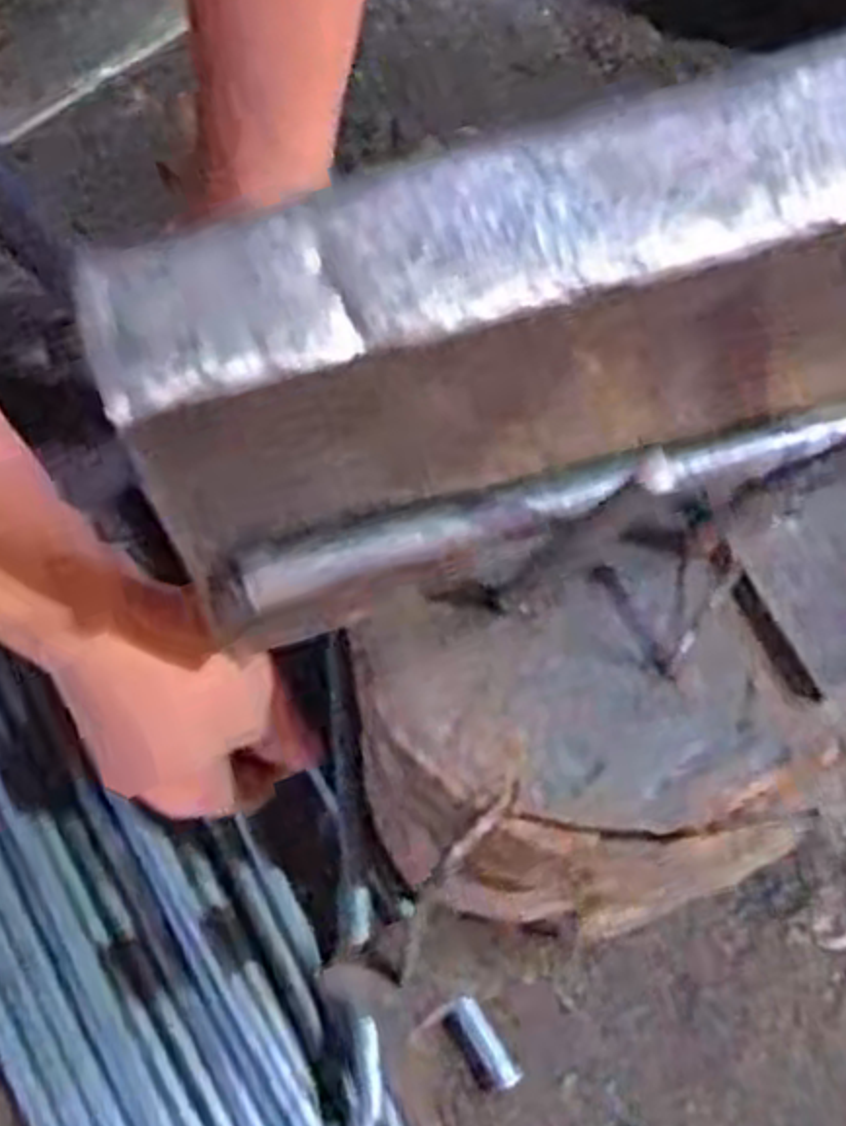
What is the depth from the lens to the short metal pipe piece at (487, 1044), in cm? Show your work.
Edges: (453, 1000), (508, 1090)
True size across the view ≈ 4.3 cm
Size in the image = sqrt((508 - 453)^2 + (1090 - 1000)^2) = 105 px
Focal length ≈ 1340 px
Depth = focal length * true size / size in the image = 1340 * 4.3 / 105 = 54.9 cm
